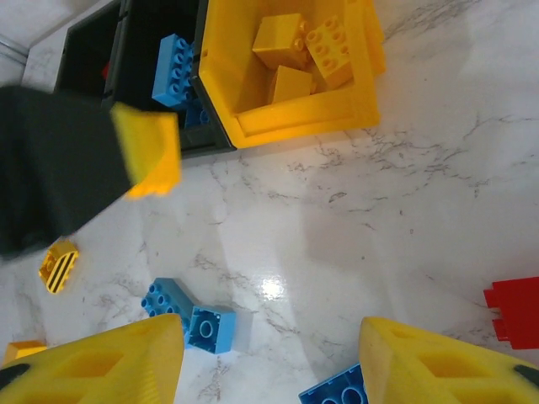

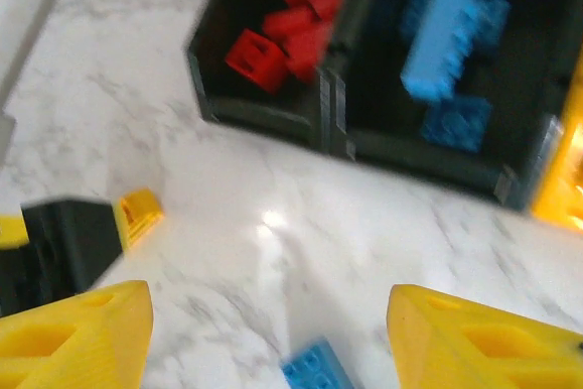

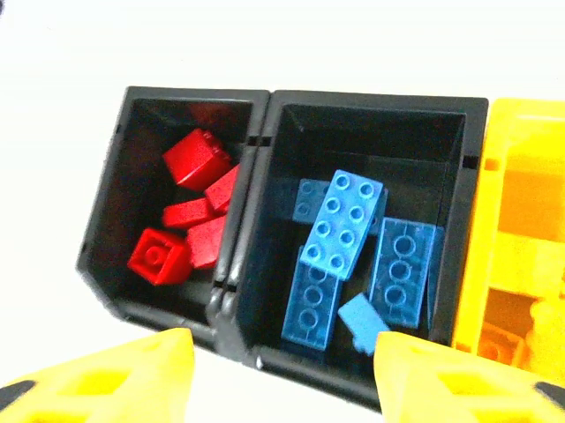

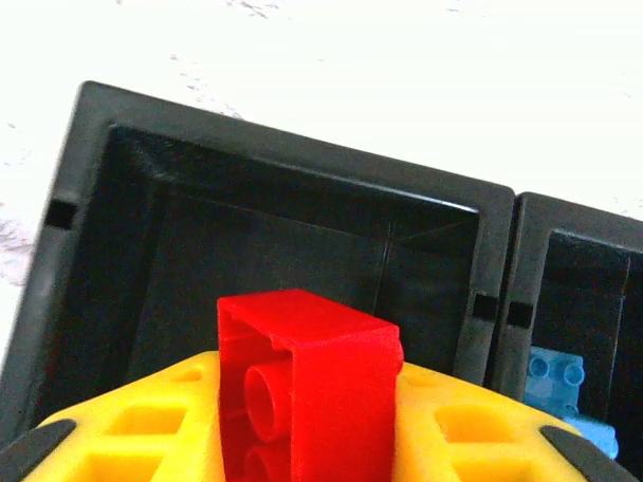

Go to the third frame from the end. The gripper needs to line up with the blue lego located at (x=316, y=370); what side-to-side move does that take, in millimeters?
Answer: right by 29
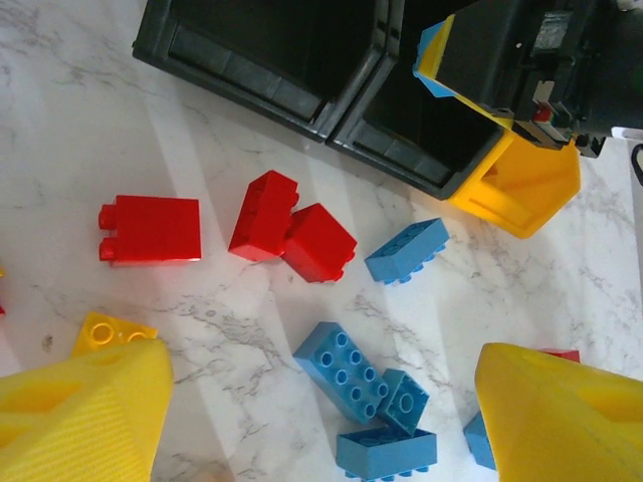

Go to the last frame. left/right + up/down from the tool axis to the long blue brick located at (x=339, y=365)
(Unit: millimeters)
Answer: right by 9, down by 118
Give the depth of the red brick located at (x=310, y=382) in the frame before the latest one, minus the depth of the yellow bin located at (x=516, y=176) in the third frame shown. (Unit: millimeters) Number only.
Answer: -159
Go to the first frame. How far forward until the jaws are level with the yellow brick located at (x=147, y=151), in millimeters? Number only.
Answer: 82
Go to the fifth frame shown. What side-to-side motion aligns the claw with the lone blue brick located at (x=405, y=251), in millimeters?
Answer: right by 57
